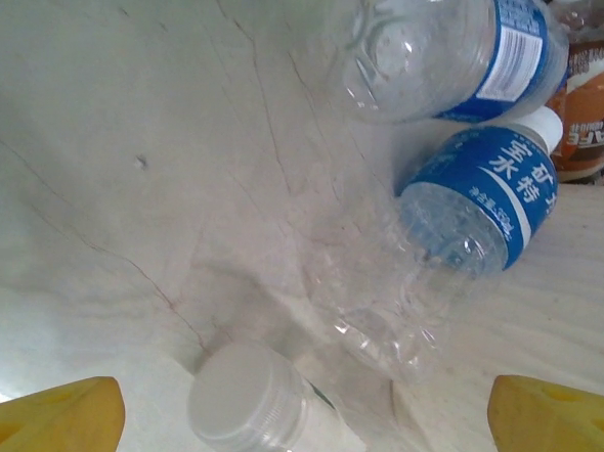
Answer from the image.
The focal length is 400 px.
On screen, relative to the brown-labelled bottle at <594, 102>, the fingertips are lower.
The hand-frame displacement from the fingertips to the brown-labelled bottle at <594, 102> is 167mm right, 47mm up and 172mm forward.
